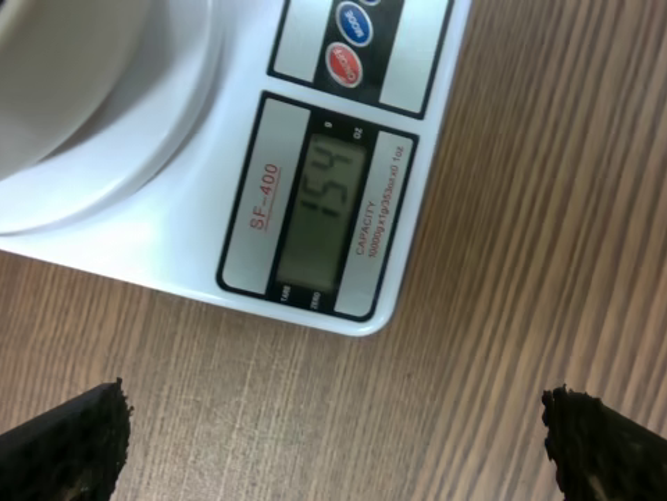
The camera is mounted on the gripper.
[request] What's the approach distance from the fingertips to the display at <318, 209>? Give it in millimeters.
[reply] The display at <318, 209> is 74 millimeters ahead.
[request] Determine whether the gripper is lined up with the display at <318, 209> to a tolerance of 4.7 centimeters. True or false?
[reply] true
